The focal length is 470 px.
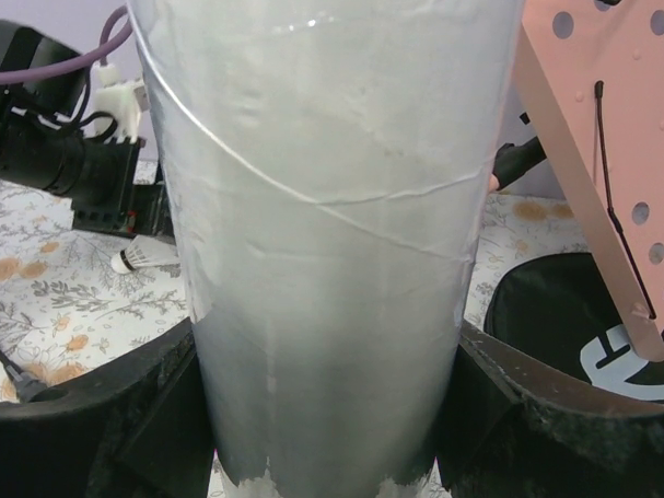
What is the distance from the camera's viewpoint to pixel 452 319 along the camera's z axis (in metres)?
0.087

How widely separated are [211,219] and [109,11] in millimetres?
649

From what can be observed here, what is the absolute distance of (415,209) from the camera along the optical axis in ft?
0.220

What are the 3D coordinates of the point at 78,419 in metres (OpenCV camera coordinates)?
(-0.033, 0.022, 0.060)

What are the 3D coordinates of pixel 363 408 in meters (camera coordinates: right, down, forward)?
(0.006, 0.028, 0.084)

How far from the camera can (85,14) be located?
1.959 feet

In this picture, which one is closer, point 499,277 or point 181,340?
point 181,340

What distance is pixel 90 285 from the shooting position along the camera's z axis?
1.737ft

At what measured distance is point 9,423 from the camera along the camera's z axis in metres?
0.047

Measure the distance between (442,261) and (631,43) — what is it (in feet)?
1.348

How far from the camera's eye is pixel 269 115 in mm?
59

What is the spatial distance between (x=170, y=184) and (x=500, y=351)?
2.84 inches

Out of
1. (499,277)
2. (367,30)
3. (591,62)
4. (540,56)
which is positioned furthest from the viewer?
(499,277)

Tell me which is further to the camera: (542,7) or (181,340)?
(542,7)

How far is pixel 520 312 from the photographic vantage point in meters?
0.453

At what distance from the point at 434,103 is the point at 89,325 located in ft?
1.681

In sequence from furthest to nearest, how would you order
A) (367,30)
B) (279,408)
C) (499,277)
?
(499,277) → (279,408) → (367,30)

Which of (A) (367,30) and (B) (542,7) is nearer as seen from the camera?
(A) (367,30)

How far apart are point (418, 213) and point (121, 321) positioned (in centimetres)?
48.6

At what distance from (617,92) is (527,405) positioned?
1.291 ft

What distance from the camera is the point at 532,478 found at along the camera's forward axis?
6.8 cm

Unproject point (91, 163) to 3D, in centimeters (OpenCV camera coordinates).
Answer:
(-21.6, -7.6, 42.0)

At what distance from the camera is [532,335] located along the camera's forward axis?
1.427ft
